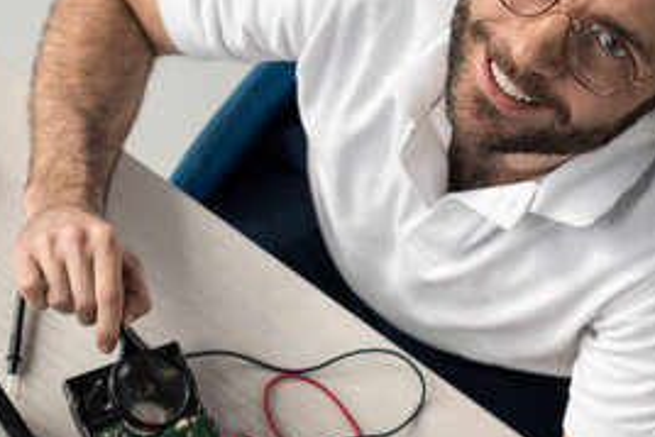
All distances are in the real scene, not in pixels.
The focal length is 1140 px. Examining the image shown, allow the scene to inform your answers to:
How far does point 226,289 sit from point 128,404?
19 centimetres

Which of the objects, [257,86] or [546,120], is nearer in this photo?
[546,120]

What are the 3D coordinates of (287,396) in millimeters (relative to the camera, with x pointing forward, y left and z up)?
(1279, 43, -196)

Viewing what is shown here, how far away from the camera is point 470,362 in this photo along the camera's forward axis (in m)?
1.54

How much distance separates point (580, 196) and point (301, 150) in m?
0.50

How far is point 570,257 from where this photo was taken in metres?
1.28

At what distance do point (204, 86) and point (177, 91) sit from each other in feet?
0.18

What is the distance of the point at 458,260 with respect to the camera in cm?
137

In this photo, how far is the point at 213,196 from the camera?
163 cm

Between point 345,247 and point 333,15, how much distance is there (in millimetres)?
324

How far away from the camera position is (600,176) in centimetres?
123

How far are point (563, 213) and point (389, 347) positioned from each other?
25 centimetres

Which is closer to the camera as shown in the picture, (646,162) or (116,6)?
(646,162)

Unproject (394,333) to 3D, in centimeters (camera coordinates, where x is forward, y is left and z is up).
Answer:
(158, -9, -16)

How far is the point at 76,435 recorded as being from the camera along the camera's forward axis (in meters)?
1.24

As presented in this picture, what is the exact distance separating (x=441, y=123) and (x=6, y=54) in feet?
4.51

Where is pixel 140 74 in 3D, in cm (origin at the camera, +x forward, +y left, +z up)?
(150, 24, 18)

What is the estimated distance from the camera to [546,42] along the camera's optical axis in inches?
45.8

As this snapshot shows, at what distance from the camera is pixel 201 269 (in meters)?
1.33

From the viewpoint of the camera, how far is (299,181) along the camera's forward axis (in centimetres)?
166
